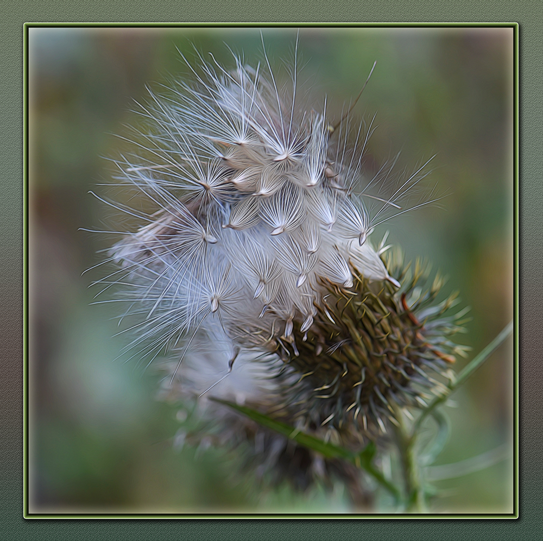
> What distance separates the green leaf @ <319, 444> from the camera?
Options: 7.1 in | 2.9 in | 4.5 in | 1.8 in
4.5 in
